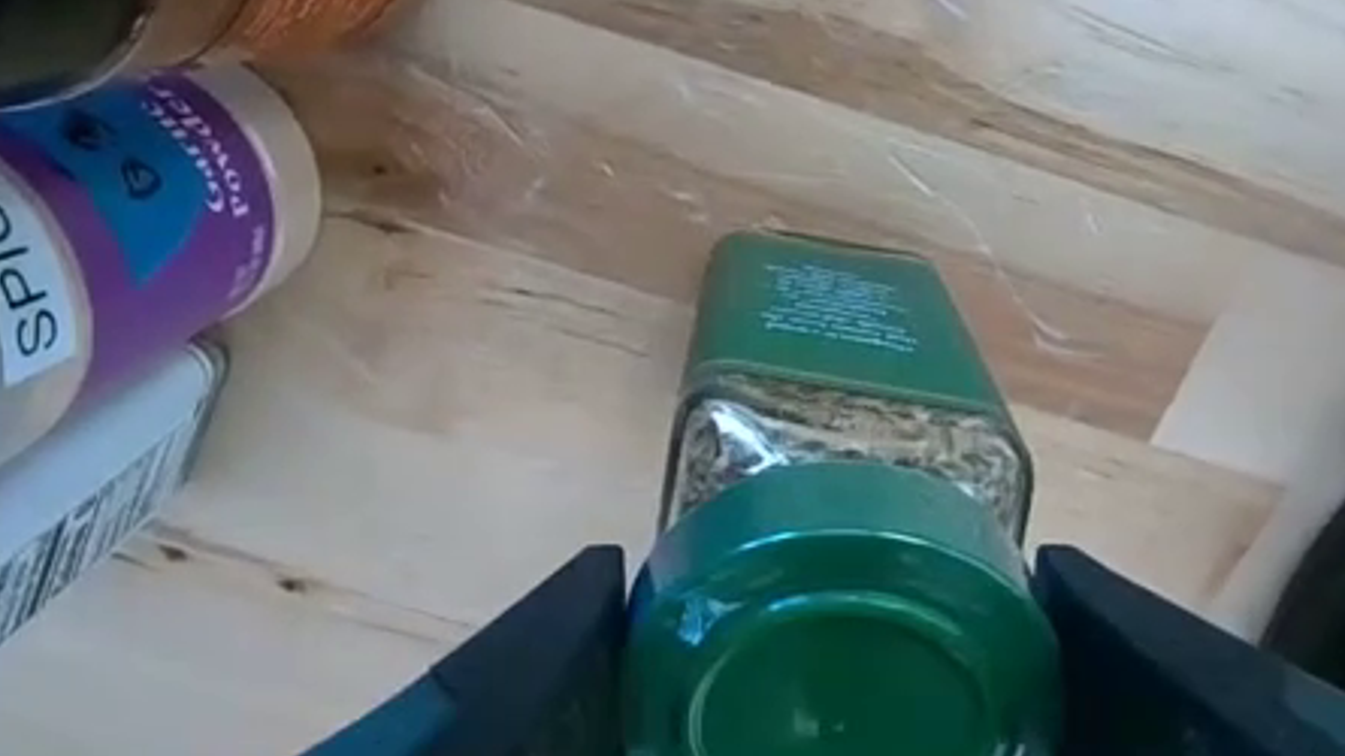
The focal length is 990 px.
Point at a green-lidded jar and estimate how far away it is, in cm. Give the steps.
Pixel: (835, 479)
Edge pixels: (656, 538), (1030, 591)
Size in the image = √((1030 − 656)² + (591 − 538)²) = 378 px
Real size ≈ 3.6 cm
Distance from the camera = focal length × real size ÷ size in the image = 990 × 3.6 ÷ 378 = 9.4 cm
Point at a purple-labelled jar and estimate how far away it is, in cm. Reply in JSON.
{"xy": [89, 255], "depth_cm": 12.0}
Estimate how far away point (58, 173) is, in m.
0.12
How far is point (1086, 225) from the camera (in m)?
0.18
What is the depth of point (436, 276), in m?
0.19
